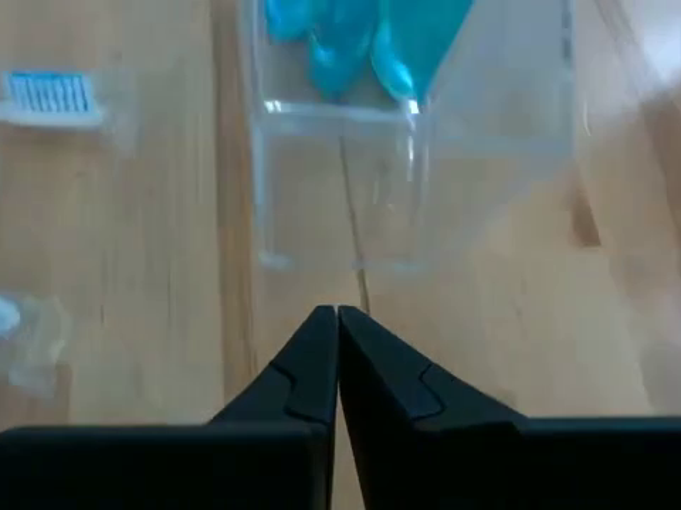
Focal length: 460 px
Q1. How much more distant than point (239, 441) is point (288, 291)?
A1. 12.1 cm

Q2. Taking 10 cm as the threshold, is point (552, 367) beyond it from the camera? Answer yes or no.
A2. yes

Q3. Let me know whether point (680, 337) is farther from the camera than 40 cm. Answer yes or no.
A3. no

